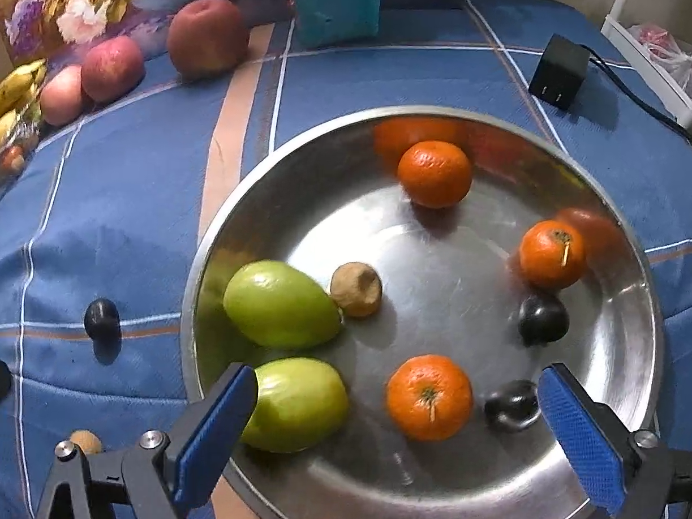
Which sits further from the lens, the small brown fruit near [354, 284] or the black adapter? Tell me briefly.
The more distant is the black adapter.
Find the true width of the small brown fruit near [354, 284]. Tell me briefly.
Looks like 2.3 centimetres.
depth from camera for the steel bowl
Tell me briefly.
I'd say 13.2 centimetres.
